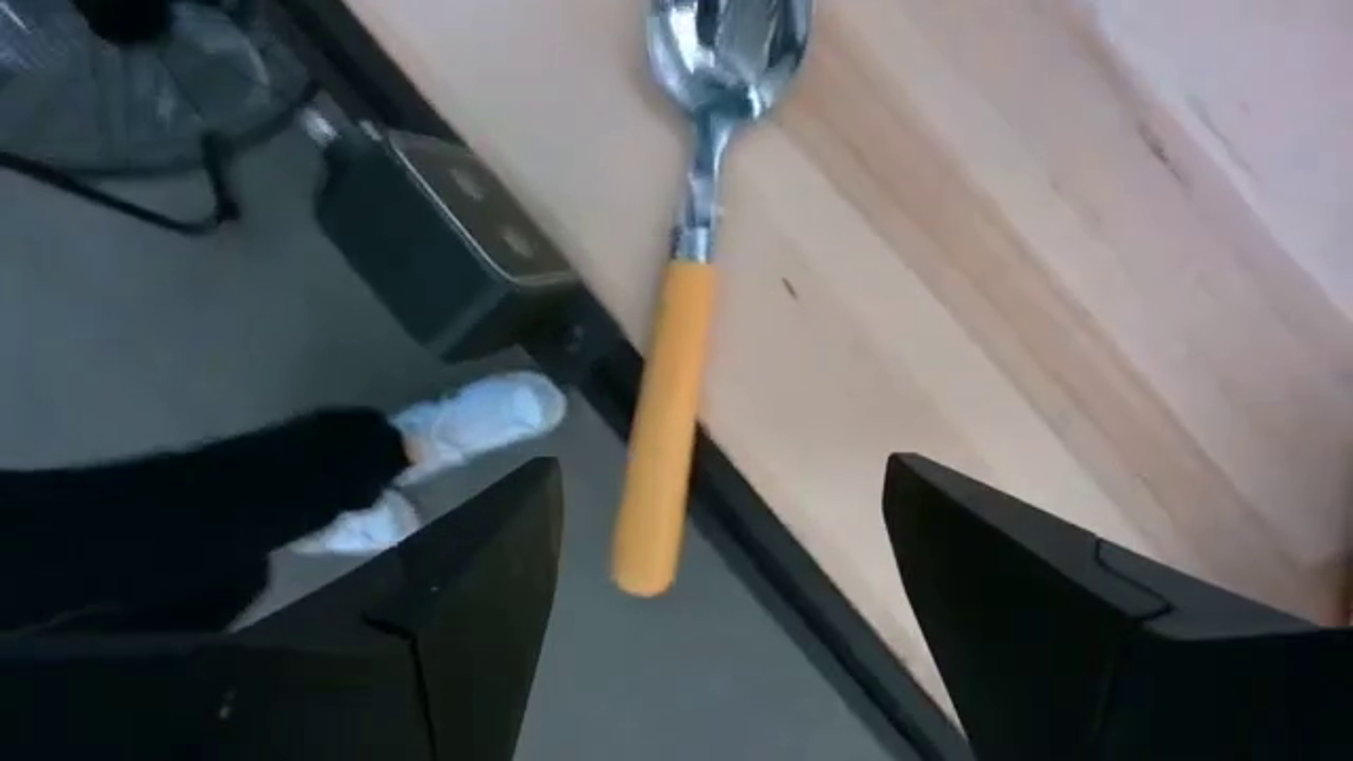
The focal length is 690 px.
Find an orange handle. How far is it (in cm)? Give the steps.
Position in the image: (688, 316)
Edge pixels: (635, 423), (693, 433)
Apparent size = √((693 - 635)² + (433 - 423)²) = 59 px
True size ≈ 1.6 cm
Depth = focal length · true size / apparent size = 690 · 1.6 / 59 = 18.7 cm
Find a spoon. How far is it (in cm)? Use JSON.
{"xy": [726, 43], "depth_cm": 17.8}
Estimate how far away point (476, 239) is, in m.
0.143
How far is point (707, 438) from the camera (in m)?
0.196
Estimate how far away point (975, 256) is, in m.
0.177
